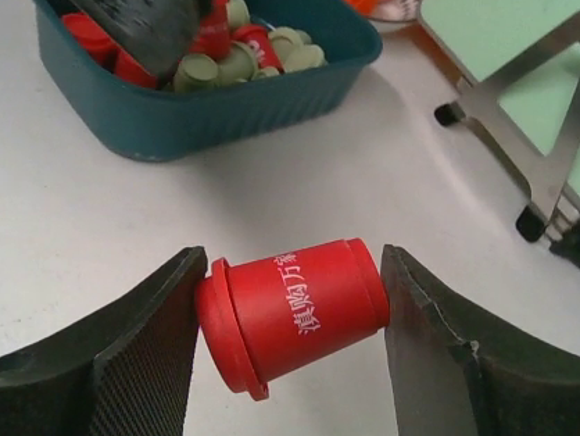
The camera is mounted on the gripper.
whether pixel (373, 382) is farther from the viewer than pixel (436, 322)
Answer:
Yes
Of the two, pixel (20, 271) and pixel (215, 215), which one is farther back?
Answer:
pixel (215, 215)
Please tell me the depth of pixel (215, 207) as seen from the camera. In m, please. Leave out the unit.
Answer:
0.345
From the viewpoint of this shot, is pixel (232, 104) under 0.58 metres away?
Answer:
Yes
